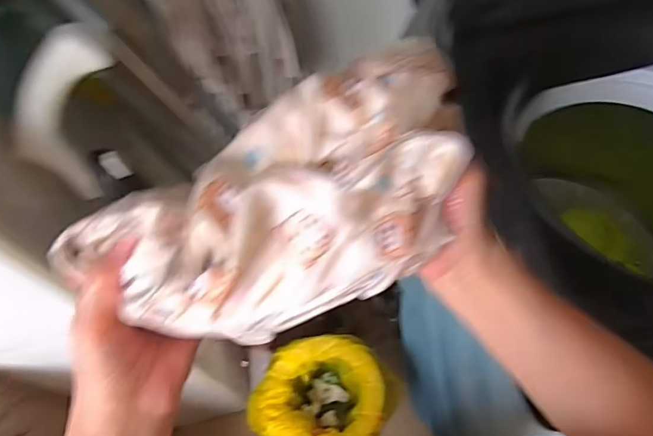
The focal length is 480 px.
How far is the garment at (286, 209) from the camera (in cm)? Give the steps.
Opposite edges: (68, 284), (440, 53)
Real size ≈ 24.7 cm
Size in pixels = √((440 − 68)² + (284 − 53)²) = 438 px
Depth = focal length × real size / size in pixels = 480 × 24.7 / 438 = 27.1 cm
